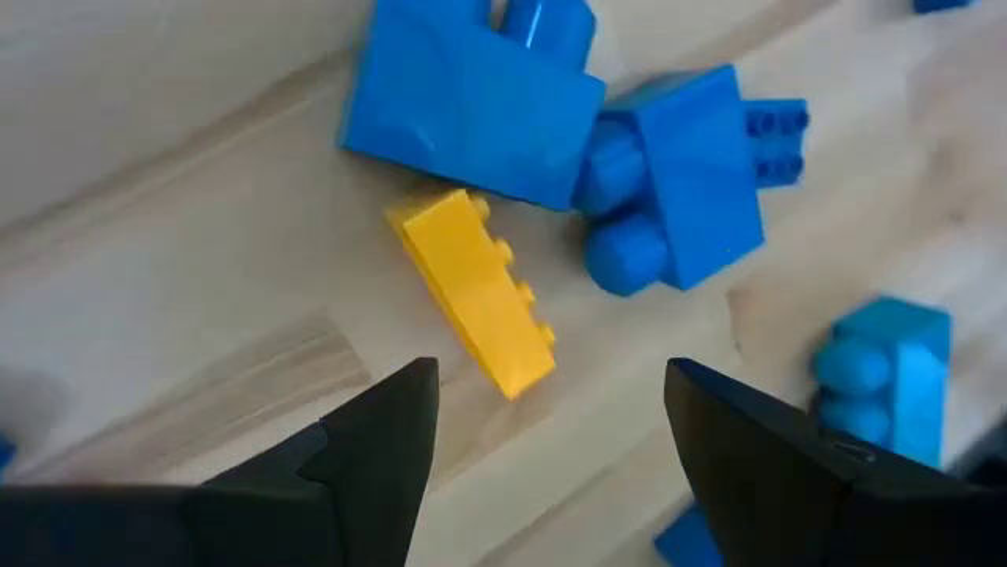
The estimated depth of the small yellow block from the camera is 14 centimeters.
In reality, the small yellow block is 2 centimeters wide.
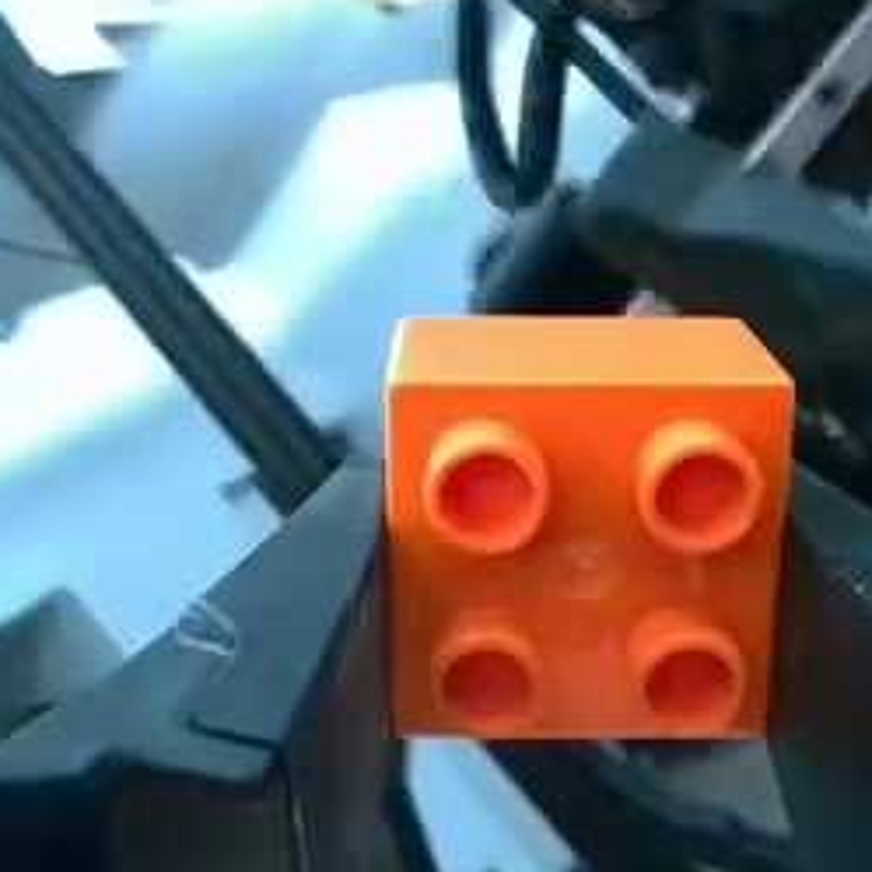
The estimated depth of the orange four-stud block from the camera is 9 centimeters.
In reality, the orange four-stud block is 3 centimeters wide.
